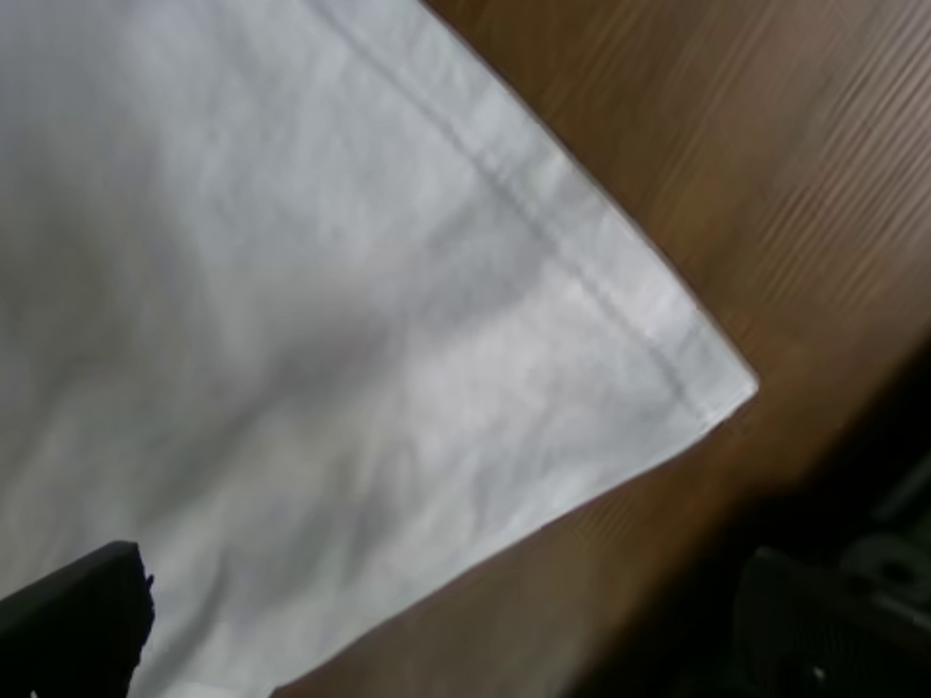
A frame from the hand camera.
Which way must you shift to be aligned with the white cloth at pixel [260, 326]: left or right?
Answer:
Left for the white cloth at pixel [260, 326].
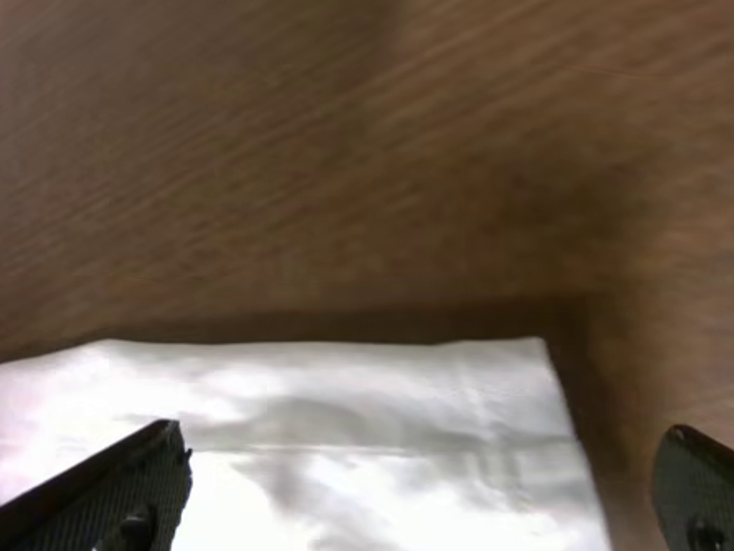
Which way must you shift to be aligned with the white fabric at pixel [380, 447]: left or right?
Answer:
Left for the white fabric at pixel [380, 447].
